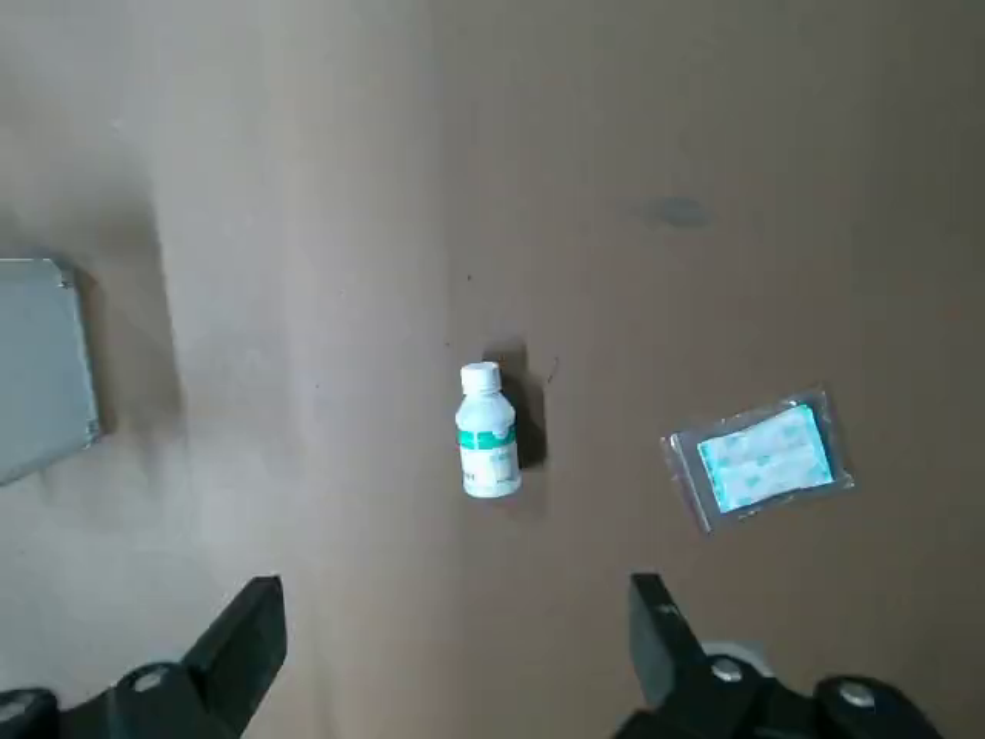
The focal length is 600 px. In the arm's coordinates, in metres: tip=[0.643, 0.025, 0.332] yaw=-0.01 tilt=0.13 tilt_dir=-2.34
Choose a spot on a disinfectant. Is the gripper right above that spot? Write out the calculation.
Disinfectant: at (488, 433)
Spot straight below the gripper: (523, 354)
Error right in the picture ≈ -0.023 m
Error up in the picture ≈ -0.052 m
Picture right, in the arm's axes = (cos(yaw), sin(yaw)) = (cos(-0.01), sin(-0.01)) = (1.000, -0.010)
Picture up, in the arm's axes = (-sin(yaw), cos(yaw)) = (0.010, 1.000)
Move = error right × picture right + error up × picture up = -0.023 × (1.000, -0.010) + (-0.052) × (0.010, 1.000) = (-0.024, -0.052) m
Target = tip + move = (0.643, 0.025) + (-0.024, -0.052) = (0.619, -0.027) m
Length of the move = √((-0.024)² + (-0.052)²) = 0.057 m
Lined up (within 0.02 m)? 0.057 ≥ 0.02, so no
